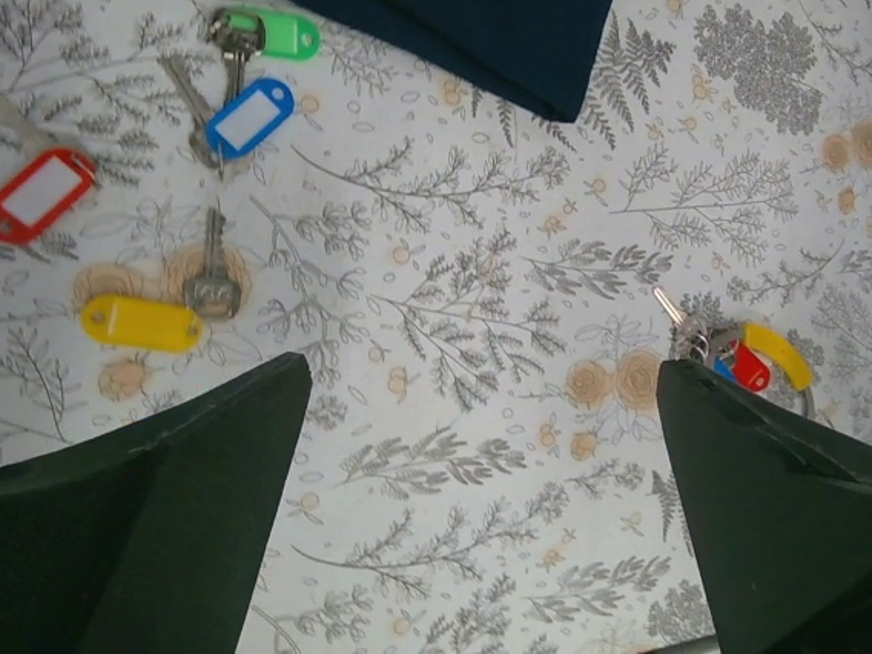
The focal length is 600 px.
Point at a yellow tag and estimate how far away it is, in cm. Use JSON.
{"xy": [114, 320], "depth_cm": 26.3}
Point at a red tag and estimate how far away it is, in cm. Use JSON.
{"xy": [753, 373], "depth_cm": 41.6}
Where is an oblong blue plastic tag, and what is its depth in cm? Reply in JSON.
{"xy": [254, 115], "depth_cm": 28.6}
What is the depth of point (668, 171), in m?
0.40
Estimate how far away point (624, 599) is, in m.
0.38
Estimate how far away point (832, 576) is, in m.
0.07
